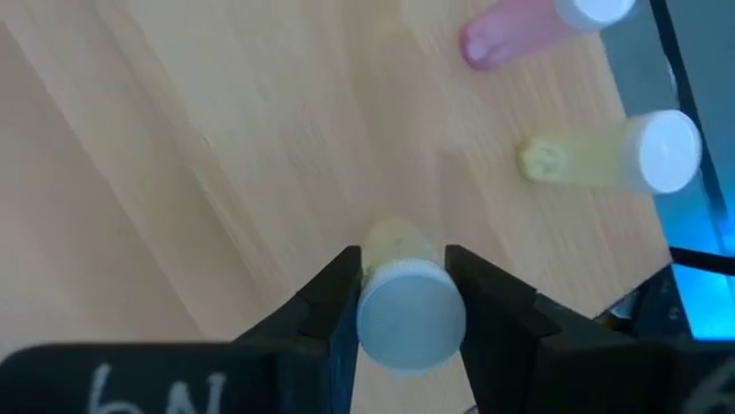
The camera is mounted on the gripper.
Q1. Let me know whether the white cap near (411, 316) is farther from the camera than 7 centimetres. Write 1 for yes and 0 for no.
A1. 1

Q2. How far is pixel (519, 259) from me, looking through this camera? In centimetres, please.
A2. 17.6

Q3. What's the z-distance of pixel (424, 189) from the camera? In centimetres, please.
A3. 16.1

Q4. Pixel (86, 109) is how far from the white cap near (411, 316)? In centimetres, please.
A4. 16.9

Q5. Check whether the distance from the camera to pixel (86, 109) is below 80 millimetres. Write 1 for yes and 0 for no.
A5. 0

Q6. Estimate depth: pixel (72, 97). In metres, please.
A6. 0.162

